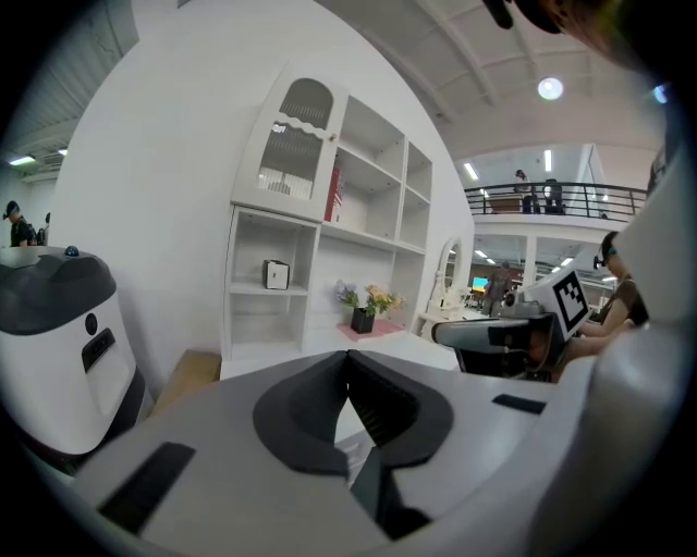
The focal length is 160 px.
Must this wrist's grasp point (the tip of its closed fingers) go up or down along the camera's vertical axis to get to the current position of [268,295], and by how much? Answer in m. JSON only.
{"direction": "down", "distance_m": 0.041}

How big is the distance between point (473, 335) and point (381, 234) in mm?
779

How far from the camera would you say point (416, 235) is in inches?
39.13

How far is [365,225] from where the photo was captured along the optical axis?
0.962 metres

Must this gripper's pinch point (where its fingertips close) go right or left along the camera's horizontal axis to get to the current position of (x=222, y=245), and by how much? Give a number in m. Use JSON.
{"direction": "left", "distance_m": 0.370}

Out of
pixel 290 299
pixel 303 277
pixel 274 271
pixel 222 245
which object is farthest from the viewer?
pixel 290 299

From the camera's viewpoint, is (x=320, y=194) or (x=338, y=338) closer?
(x=320, y=194)

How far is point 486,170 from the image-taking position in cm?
314.9

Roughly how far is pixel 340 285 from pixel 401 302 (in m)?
0.320

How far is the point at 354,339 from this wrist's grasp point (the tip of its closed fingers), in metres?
0.740

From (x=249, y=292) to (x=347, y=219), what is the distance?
0.640 metres

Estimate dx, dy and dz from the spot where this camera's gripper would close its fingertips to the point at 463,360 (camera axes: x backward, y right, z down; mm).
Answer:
(-40, 123, 43)

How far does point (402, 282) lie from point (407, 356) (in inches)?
20.47

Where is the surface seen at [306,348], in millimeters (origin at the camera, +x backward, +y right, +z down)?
(-651, -171, 311)

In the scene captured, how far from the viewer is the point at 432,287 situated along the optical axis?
1.566m

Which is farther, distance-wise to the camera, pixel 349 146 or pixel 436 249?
pixel 436 249

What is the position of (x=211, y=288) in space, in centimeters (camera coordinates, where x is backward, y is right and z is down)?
(-57.0, -56.1, 5.6)

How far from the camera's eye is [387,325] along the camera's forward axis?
40.62 inches

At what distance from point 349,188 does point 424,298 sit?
3.961 ft

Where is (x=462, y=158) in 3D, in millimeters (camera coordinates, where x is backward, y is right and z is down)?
(-3147, 2950, -3006)

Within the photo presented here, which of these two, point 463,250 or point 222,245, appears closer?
point 222,245

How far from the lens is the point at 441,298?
5.097 ft

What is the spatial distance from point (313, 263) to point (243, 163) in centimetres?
39.3

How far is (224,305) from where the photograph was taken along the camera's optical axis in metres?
0.431

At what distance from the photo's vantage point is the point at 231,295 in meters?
0.451

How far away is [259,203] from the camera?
1.412 ft

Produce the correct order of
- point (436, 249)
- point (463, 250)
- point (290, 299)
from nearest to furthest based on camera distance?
point (290, 299) < point (436, 249) < point (463, 250)
